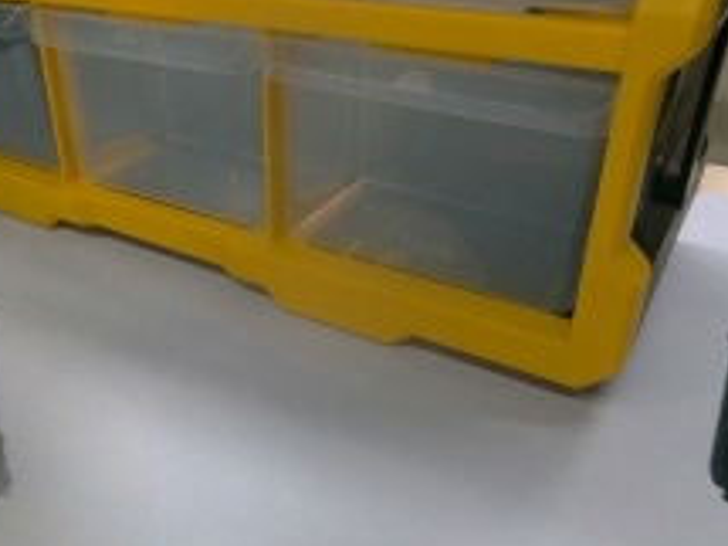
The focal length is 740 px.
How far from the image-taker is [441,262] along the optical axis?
0.895 ft

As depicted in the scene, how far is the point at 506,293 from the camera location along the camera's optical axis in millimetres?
265

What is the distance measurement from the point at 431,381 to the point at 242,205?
110mm

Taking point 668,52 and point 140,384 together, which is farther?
point 140,384

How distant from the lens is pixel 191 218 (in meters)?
0.31

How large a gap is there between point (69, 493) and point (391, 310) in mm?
127

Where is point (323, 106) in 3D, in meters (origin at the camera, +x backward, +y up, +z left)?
(-0.266, 0.060, 0.015)

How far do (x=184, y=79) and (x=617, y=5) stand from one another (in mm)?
165

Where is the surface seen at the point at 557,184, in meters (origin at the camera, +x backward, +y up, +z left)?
(-0.239, 0.027, -0.060)

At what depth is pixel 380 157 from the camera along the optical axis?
26.6 centimetres

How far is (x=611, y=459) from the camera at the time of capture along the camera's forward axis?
232mm

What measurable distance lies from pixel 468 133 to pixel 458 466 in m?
0.11

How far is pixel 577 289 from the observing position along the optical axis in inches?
9.88

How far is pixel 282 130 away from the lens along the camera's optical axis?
0.28 m

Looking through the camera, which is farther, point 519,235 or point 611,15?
point 519,235

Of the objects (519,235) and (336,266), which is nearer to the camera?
(519,235)

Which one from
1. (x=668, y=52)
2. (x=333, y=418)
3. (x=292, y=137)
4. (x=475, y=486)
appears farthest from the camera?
(x=292, y=137)

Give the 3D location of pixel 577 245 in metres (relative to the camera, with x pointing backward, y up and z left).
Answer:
(-0.244, 0.008, -0.067)

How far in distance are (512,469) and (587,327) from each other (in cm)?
5.2

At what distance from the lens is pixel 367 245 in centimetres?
28.5

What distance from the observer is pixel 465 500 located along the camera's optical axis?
0.704 feet

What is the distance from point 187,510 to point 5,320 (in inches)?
5.18

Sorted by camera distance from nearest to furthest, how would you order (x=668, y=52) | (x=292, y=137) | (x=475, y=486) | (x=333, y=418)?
(x=668, y=52) < (x=475, y=486) < (x=333, y=418) < (x=292, y=137)
